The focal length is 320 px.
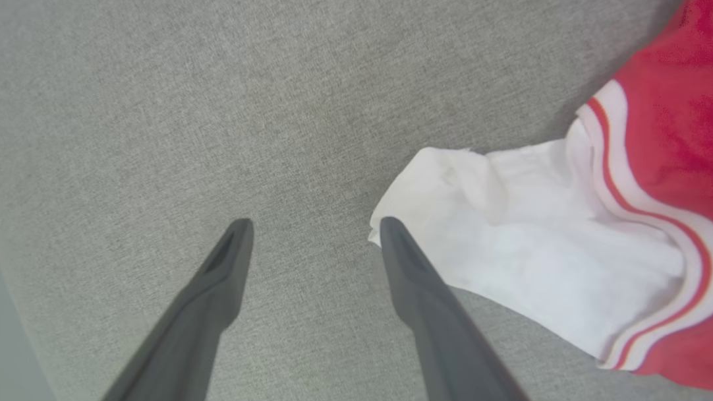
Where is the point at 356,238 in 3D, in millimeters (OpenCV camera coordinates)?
(0, 19, 165)

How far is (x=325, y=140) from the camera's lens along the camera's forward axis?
6.45 inches

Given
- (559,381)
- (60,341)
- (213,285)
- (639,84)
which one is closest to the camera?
(213,285)

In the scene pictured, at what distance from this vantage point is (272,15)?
165mm

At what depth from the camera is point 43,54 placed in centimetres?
18.6

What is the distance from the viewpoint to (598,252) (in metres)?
0.150

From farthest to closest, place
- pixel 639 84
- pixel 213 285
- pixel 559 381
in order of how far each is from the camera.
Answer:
pixel 559 381, pixel 639 84, pixel 213 285

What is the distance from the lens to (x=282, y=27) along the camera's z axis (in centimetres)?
16.4

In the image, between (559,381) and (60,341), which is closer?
(559,381)

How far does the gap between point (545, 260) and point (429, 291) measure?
106mm

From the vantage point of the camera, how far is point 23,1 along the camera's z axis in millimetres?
191

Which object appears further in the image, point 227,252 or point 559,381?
point 559,381

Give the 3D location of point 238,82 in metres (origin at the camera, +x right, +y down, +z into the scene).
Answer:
(-0.063, -0.063, 0.168)

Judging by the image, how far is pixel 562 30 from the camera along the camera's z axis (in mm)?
150

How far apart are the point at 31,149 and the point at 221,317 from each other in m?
0.222

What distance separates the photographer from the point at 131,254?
0.182 metres

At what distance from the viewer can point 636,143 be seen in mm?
142

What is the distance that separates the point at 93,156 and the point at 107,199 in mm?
28

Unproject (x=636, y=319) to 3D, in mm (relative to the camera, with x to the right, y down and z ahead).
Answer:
(134, 57, 158)

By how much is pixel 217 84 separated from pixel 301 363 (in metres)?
0.160

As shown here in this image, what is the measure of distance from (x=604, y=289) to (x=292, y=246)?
0.496ft

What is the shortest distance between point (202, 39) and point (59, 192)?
0.136 meters
